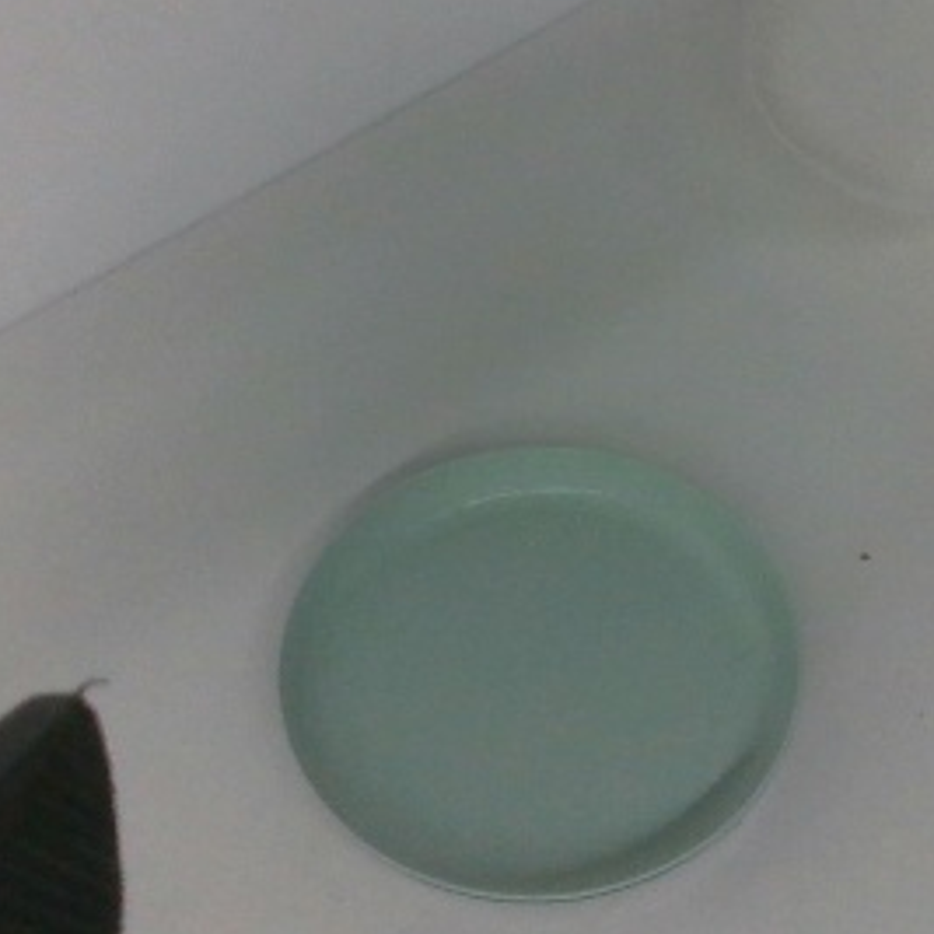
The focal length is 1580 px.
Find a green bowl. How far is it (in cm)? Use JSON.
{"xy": [540, 624], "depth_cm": 59.0}
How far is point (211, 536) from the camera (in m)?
0.63
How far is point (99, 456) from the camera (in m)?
0.66
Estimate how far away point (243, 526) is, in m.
0.63
